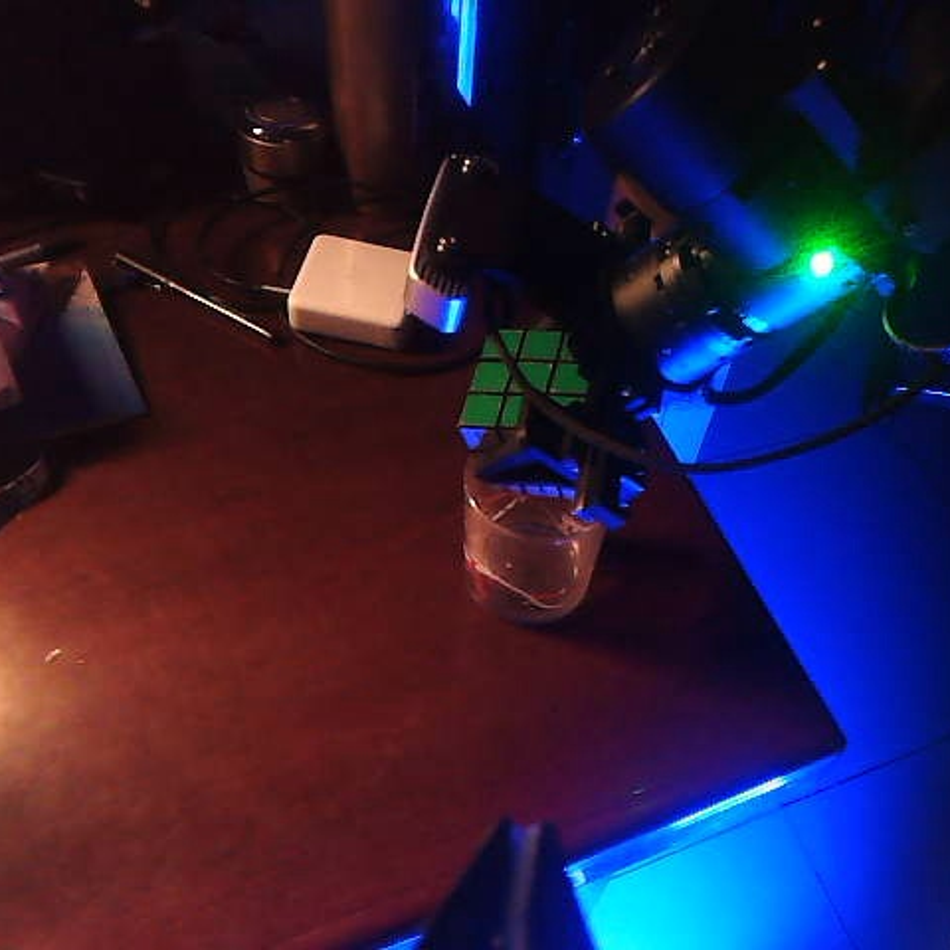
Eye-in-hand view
Question: Is 69 cm more than the distance from the fingertips to the cup at [531, 551]?
Answer: yes

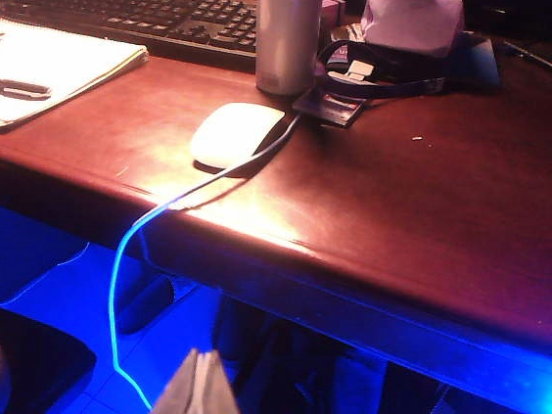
Question: Is 50 cm more than the distance from the fingertips to the white mouse at [237, 135]?
Answer: yes

